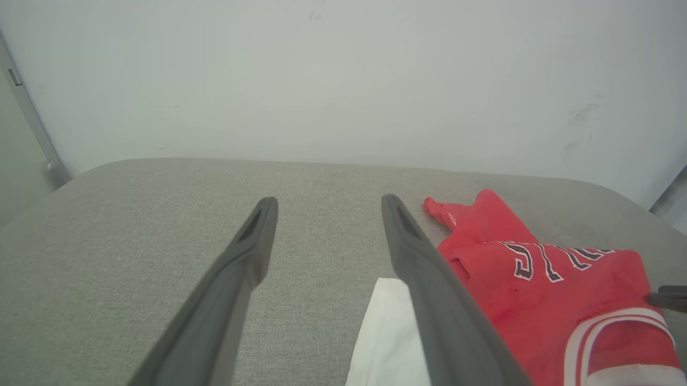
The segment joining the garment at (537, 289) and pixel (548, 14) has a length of 62.4 cm.
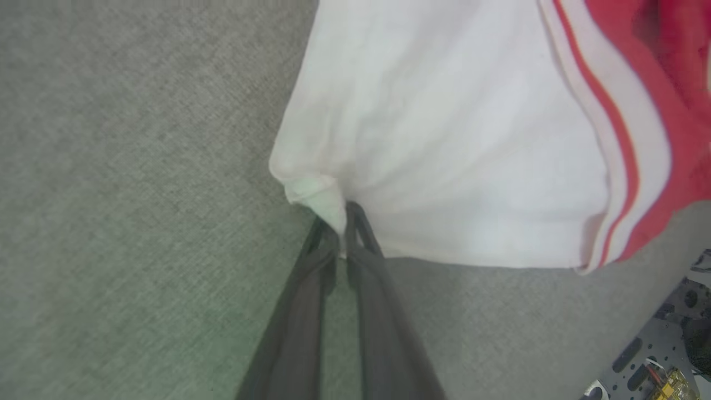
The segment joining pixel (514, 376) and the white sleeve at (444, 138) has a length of 10.6 cm.
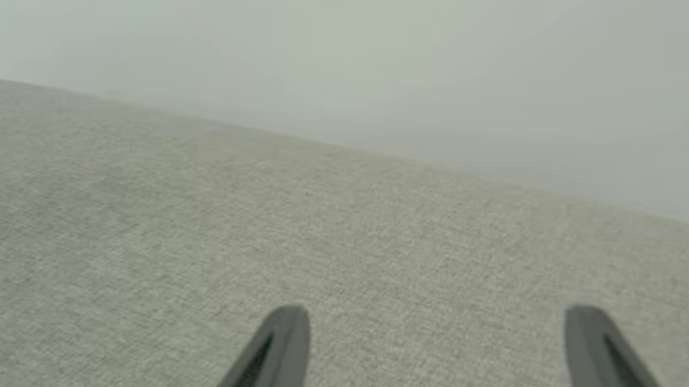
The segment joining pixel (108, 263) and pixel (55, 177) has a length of 9.5 cm.
